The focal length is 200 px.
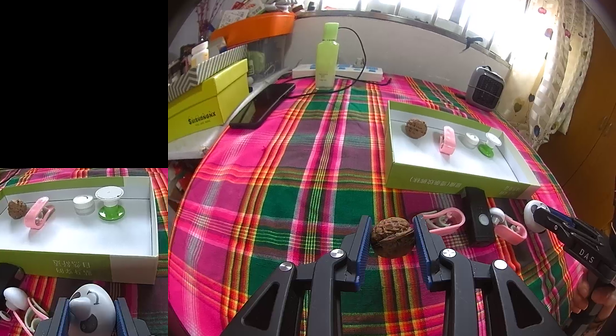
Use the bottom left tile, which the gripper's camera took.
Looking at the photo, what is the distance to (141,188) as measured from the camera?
24.9 centimetres

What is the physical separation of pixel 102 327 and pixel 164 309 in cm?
6.6

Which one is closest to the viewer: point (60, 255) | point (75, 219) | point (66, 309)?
point (66, 309)

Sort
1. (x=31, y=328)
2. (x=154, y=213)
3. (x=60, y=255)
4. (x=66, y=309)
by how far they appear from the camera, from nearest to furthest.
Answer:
(x=66, y=309) → (x=31, y=328) → (x=60, y=255) → (x=154, y=213)

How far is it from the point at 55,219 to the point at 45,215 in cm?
1.5

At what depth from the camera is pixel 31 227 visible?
9.78 inches

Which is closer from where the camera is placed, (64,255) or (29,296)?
(64,255)

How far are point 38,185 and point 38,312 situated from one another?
0.676ft

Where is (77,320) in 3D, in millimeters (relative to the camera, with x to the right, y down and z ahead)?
(-4, 42, 114)

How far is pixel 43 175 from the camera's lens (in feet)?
1.278

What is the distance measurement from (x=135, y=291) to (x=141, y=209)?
123 mm

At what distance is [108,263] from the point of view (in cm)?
15.3

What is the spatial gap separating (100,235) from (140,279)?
8.0cm

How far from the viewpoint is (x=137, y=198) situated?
10.23 inches

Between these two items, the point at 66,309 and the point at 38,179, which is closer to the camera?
the point at 66,309

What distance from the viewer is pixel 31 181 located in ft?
1.270

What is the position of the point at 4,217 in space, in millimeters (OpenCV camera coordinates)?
(-128, -56, 295)

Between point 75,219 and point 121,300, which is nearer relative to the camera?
point 121,300

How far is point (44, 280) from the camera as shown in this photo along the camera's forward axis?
0.625ft

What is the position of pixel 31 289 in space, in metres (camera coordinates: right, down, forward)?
(-0.052, 0.037, 0.186)

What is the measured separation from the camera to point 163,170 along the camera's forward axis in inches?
12.92

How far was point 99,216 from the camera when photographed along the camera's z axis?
246 millimetres
